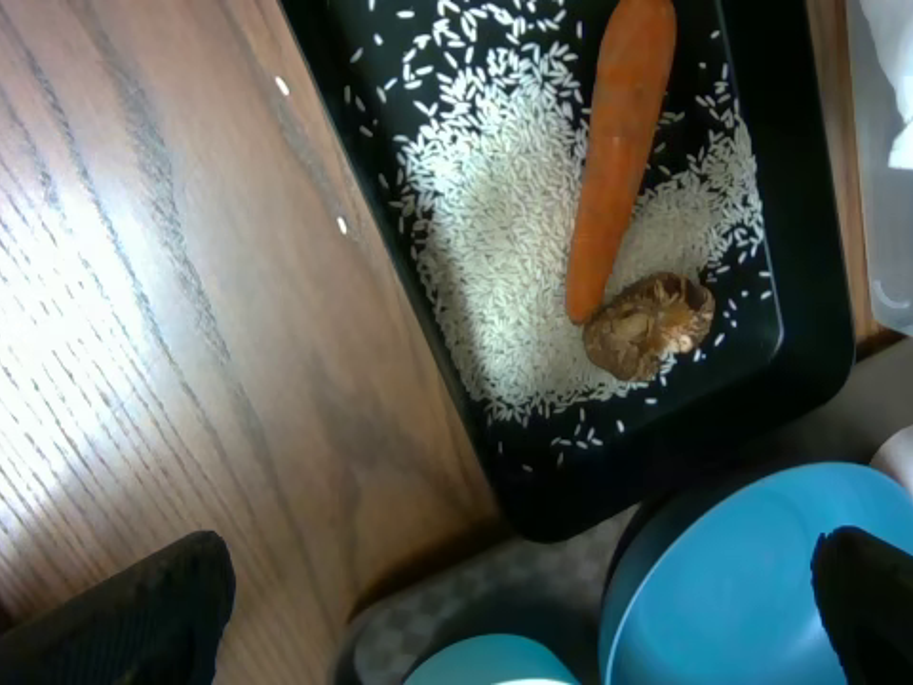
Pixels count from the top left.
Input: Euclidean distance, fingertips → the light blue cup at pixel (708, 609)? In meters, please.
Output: Roughly 0.325 m
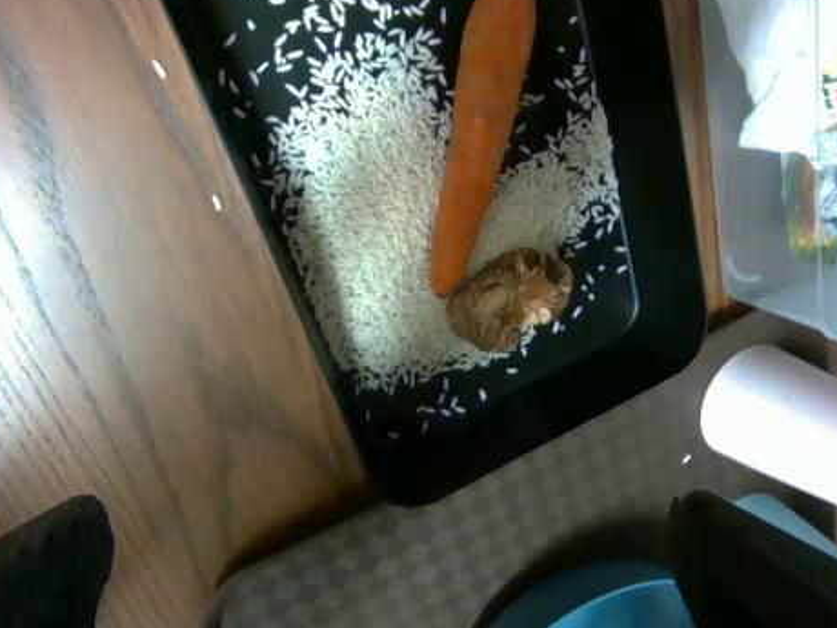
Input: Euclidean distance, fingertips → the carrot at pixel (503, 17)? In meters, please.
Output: Roughly 0.212 m
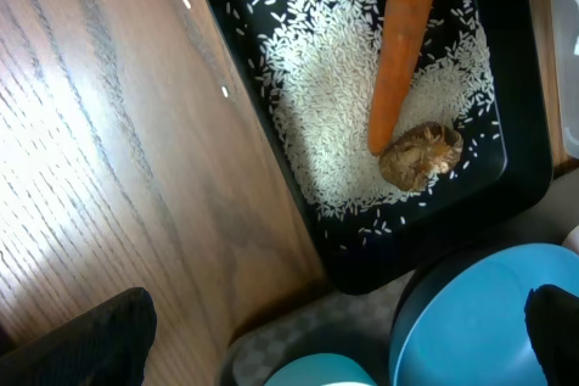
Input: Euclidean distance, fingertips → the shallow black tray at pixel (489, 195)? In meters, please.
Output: Roughly 0.262 m
